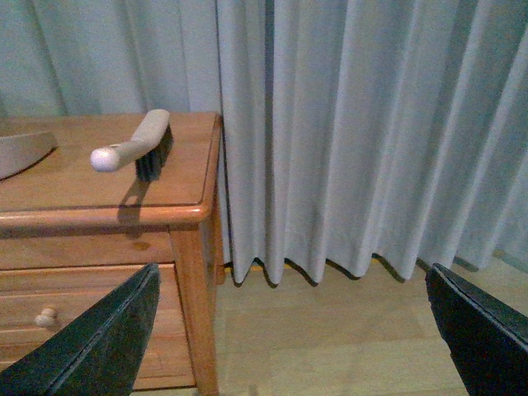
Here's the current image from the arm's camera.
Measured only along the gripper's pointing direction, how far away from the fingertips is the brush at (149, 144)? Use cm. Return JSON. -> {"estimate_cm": 31.5}
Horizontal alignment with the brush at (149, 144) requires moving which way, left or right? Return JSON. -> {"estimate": "left"}
